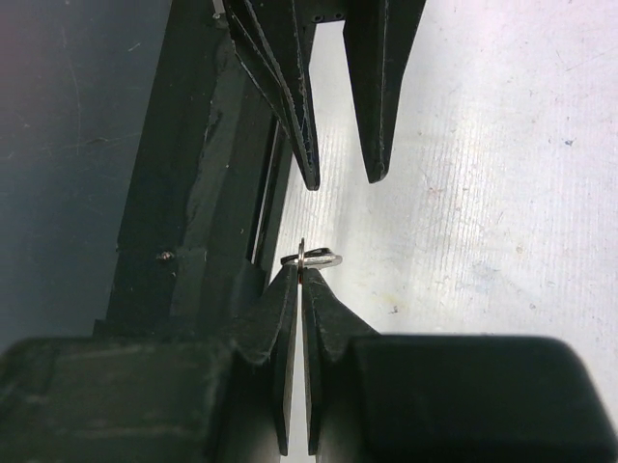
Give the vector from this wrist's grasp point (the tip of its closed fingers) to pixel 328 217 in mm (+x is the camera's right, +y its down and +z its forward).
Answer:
(22, -30, 178)

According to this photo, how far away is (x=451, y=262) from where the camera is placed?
0.300 m

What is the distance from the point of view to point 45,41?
425mm

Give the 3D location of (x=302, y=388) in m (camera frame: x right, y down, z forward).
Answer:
(-0.003, 0.129, 0.308)

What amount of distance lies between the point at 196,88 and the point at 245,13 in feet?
0.810

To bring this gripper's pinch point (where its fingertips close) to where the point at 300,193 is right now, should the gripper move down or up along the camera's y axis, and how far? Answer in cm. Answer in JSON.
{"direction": "up", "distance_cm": 5.1}

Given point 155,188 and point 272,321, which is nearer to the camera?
point 272,321

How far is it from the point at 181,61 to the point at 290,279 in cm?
33.7

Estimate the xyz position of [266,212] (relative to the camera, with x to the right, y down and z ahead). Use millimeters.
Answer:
(-36, -16, 343)

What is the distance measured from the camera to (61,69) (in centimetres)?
41.4

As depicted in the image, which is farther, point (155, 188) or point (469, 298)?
point (155, 188)

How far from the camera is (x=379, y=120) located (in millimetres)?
144

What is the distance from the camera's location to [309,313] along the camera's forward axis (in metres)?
0.106

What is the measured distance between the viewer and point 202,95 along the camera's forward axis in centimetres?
37.1

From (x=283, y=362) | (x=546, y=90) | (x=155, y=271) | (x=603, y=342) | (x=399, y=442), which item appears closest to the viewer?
(x=399, y=442)

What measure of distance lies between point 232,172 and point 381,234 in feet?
0.487

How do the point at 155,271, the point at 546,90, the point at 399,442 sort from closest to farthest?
the point at 399,442, the point at 546,90, the point at 155,271

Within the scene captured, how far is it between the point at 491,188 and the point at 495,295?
85 mm

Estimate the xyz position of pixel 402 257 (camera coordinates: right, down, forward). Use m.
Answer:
(0.077, 0.022, 0.309)

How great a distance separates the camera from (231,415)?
4.3cm

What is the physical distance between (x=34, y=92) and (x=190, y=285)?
292mm

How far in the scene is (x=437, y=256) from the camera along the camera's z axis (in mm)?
303

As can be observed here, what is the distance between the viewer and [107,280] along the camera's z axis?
0.362 m

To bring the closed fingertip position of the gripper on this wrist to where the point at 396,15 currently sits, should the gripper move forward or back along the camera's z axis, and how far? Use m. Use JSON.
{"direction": "back", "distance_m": 0.023}

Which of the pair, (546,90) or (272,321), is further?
(546,90)

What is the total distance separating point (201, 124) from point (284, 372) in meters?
0.322

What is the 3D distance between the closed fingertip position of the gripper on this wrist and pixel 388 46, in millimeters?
90
